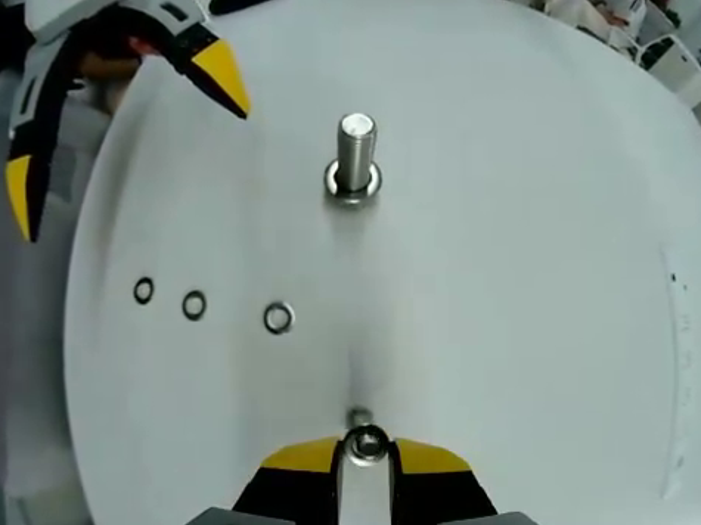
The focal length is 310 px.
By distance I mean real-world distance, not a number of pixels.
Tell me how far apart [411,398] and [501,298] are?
0.286ft

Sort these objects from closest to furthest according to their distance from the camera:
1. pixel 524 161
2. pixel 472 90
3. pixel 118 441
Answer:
pixel 118 441 < pixel 524 161 < pixel 472 90

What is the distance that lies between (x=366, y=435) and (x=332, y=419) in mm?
54

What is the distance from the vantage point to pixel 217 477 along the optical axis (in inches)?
5.83

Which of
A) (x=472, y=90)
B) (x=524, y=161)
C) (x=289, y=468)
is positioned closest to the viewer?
(x=289, y=468)

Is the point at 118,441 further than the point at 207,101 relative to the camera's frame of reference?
No

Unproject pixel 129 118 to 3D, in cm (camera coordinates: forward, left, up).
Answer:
(23.0, 21.5, 15.2)

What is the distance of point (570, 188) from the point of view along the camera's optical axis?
0.716 feet

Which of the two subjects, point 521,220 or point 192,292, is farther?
point 521,220

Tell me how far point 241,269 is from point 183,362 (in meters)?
0.07

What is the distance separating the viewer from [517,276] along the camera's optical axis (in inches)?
7.56

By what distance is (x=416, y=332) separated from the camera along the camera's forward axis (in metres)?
0.18

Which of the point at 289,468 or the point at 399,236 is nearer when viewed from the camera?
the point at 289,468

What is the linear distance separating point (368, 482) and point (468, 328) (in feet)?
0.37

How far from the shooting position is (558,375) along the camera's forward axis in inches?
6.80

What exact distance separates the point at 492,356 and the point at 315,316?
0.11 metres

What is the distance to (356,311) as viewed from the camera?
18.2 cm

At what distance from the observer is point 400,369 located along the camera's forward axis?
0.566ft

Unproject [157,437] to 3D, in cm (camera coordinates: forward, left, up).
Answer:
(15.3, 12.9, -10.9)

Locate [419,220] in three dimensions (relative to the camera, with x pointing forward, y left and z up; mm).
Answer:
(200, -45, 28)

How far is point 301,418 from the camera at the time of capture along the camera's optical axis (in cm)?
16.3

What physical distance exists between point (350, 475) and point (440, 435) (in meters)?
0.06

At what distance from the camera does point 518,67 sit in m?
0.27
